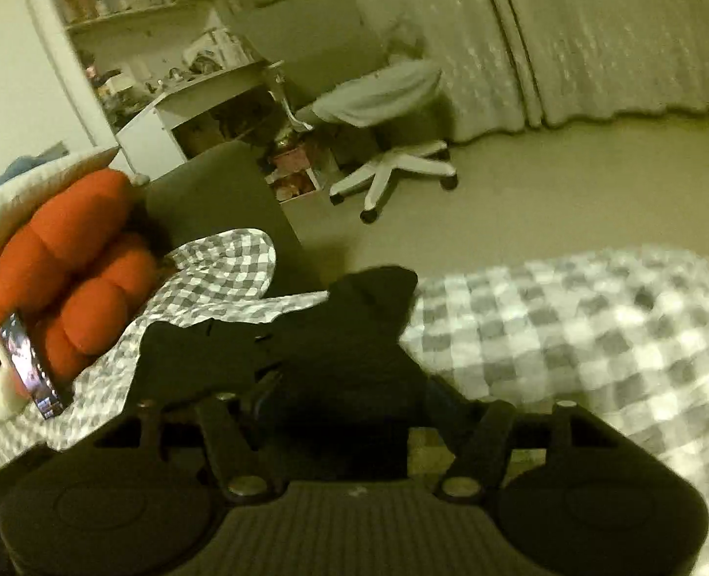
Is the orange lobed cushion at (69, 272) in excess of 900 mm from the lens? Write 1 for yes and 0 for no.
0

Is point (88, 176) in excess of 900 mm from the lens? Write 1 for yes and 0 for no.
0

Is point (208, 51) in excess of 700 mm from the lens? Write 1 for yes and 0 for no.
1

Is point (286, 186) in excess of 4000 mm from the lens? Write 1 for yes and 0 for no.
0

